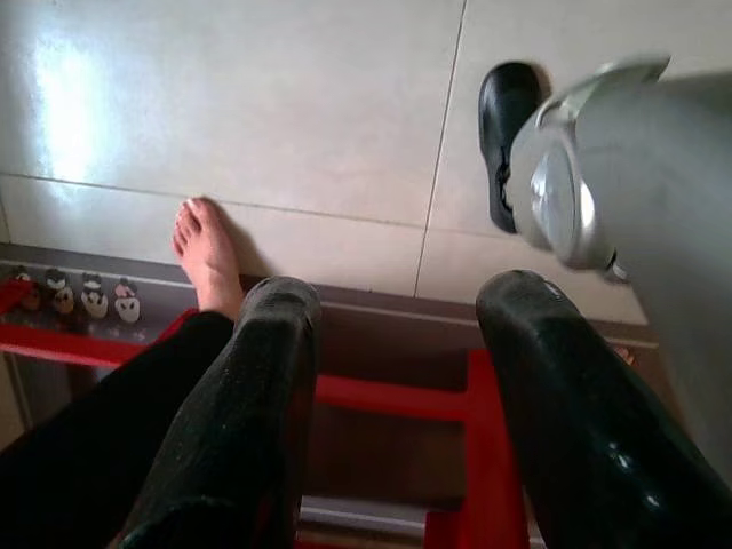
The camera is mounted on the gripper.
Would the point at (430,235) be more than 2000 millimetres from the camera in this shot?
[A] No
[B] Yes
[A] No

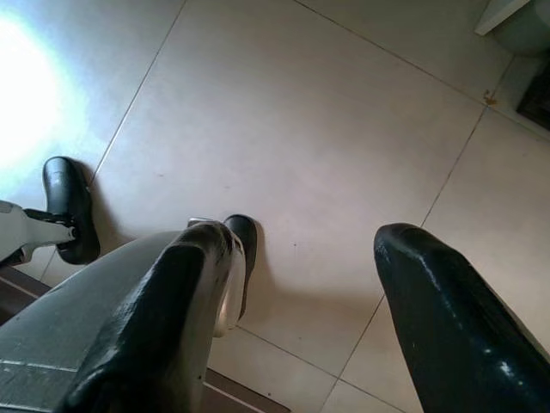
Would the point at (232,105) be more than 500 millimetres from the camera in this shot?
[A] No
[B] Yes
[B] Yes

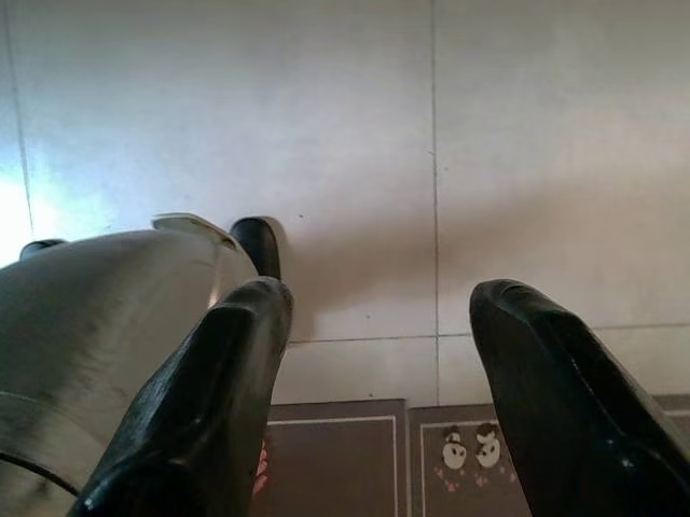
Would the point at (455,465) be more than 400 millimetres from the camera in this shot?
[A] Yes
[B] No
[A] Yes

